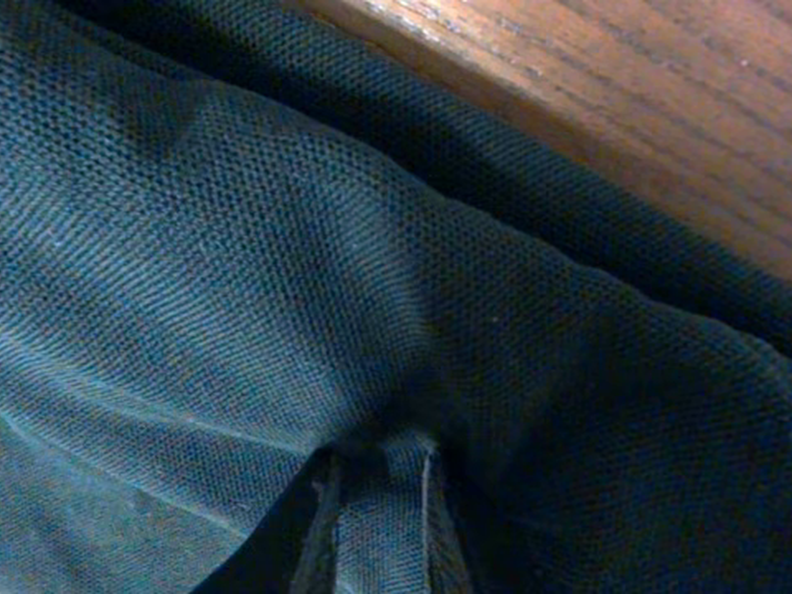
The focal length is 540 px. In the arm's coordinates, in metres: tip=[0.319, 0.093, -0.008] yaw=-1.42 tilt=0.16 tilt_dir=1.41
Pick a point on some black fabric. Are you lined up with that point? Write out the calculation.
Black fabric: pixel (207, 274)
Spot straight below the gripper: (382, 489)
Gap right in the image ≈ -0.025 m
Gap up in the image ≈ 0.041 m
Image right, in the arm's axes = (cos(yaw), sin(yaw)) = (cos(-1.42), sin(-1.42)) = (0.150, -0.989)
Image up, in the arm's axes = (-sin(yaw), cos(yaw)) = (0.989, 0.150)
Move = gap right × image right + gap up × image up = -0.025 × (0.150, -0.989) + 0.041 × (0.989, 0.150) = (0.037, 0.031) m
New position = tip + move = (0.319, 0.093) + (0.037, 0.031) = (0.356, 0.124) m
Length of the move = √(0.037² + 0.031²) = 0.048 m
Lined up (within 0.02 m)? 0.048 ≥ 0.02, so no
